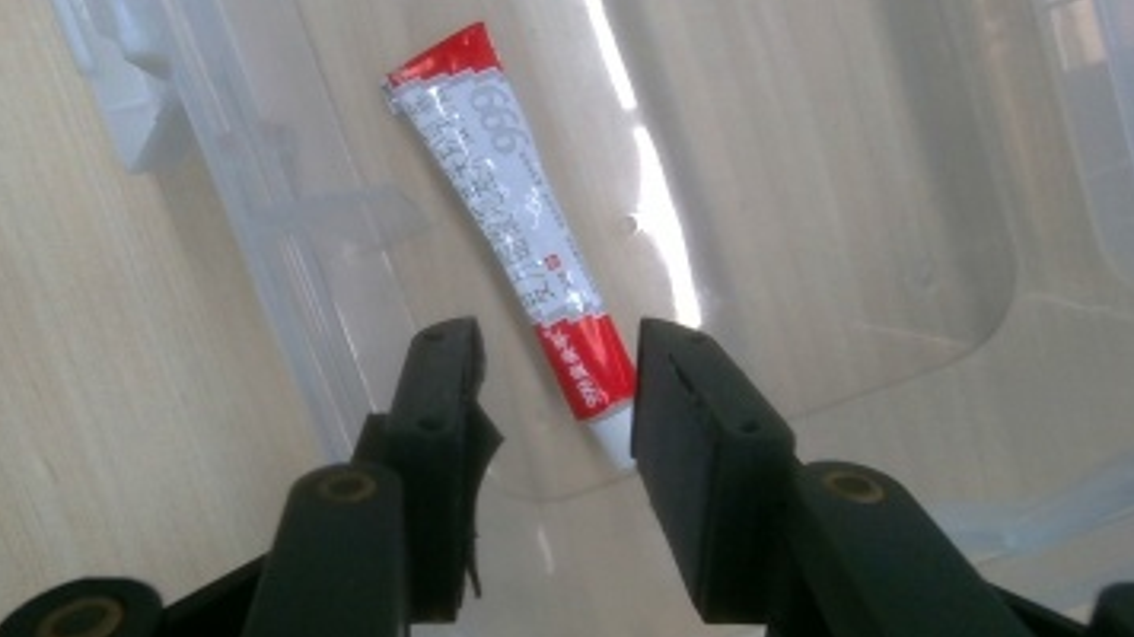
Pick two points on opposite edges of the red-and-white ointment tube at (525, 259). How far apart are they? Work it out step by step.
True size ≈ 13.2 cm
Edge pixels: (430, 48), (617, 463)
Size in pixels = √((617 - 430)² + (463 - 48)²) = 455 px
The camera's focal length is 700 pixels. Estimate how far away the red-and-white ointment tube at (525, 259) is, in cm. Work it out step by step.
Distance = focal length × true size / size in pixels = 700 × 13.2 / 455 = 20.3 cm
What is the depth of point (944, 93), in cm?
20.3
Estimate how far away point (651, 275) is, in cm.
20.9
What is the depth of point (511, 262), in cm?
19.4
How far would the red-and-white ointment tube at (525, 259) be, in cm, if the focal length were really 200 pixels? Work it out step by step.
Distance = focal length × true size / size in pixels = 200 × 13.2 / 455 = 5.8 cm
